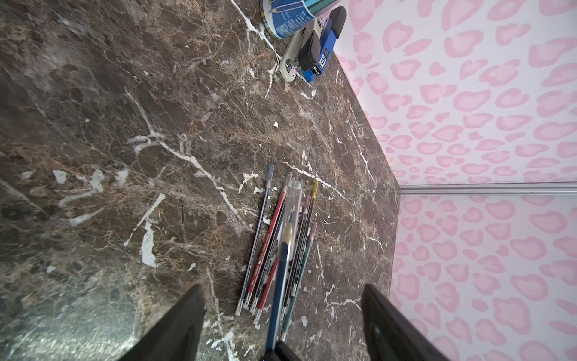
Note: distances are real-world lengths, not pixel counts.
Operator: How far is pixel (x=131, y=275) away from pixel (x=201, y=17)? No need to be exact. Reply in plain English.
Robot: Close to 29 cm.
Operator: Nearer to camera: pixel (x=201, y=17), or pixel (x=279, y=82)? Reply in plain English.
Robot: It looks like pixel (x=201, y=17) is nearer.
Operator: the depth at pixel (x=359, y=132)? No need to be exact. Reply in plain English.
Robot: 60 cm from the camera.
Operator: Find the real distance, not the image one, between pixel (x=359, y=132) and pixel (x=279, y=82). No need to be exact. Reply in plain English.
Robot: approx 34 cm
Operator: which one closer to camera, pixel (x=476, y=173) or pixel (x=131, y=275)? Reply in plain English.
Robot: Should be pixel (x=131, y=275).
Operator: How far off is pixel (x=159, y=48) from whoever took this picture? No need to be exact. Reply in plain English.
Robot: That's 22 cm.
Operator: How far off is pixel (x=159, y=48) from pixel (x=476, y=173)? No need to be exact. Reply in plain English.
Robot: ~98 cm
